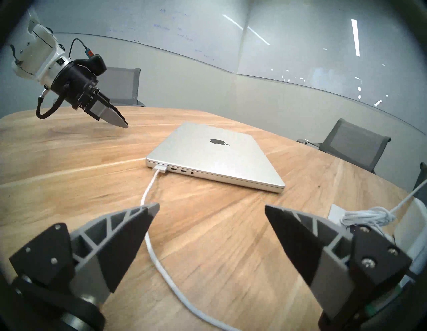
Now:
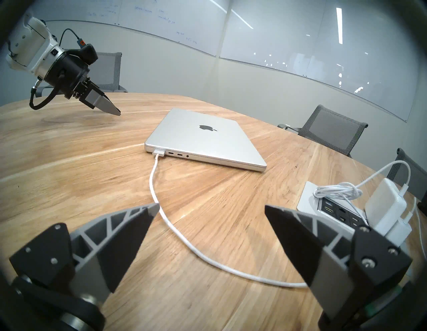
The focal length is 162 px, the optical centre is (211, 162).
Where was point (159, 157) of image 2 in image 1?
[160, 174]
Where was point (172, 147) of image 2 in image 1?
[176, 162]
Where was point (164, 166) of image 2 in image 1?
[164, 184]
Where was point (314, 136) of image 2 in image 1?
[335, 151]
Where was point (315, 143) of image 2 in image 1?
[338, 159]
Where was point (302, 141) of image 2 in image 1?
[325, 157]
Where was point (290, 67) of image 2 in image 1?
[309, 82]
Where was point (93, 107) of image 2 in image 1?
[98, 118]
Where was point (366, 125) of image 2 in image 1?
[389, 139]
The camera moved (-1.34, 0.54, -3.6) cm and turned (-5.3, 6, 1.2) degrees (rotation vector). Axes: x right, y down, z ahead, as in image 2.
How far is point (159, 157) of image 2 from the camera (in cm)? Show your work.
Same point in image 1: (160, 174)
Lens distortion: small
Without the rotation = (160, 174) rotated by (5.3, -6, -1.2) degrees = (141, 160)
Disparity in x = 141 − 159 = -18 px
Pixels from centre = 141 − 211 = -70 px
Depth = (focal length × move right − pixels from centre × move ahead) / disparity = (162 × (-1.34) − (-70) × (-3.6)) / (-18) = (-217.08 − 252) / (-18) = -469.08 / (-18) = 26.1 cm
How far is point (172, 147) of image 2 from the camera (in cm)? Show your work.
Same point in image 1: (176, 162)
Lens distortion: small
Without the rotation = (176, 162) rotated by (5.3, -6, -1.2) degrees = (157, 148)
Disparity in x = 157 − 172 = -15 px
Pixels from centre = 157 − 211 = -54 px
Depth = (focal length × move right − pixels from centre × move ahead) / disparity = (162 × (-1.34) − (-54) × (-3.6)) / (-15) = (-217.08 − 194.4) / (-15) = -411.48 / (-15) = 27.4 cm
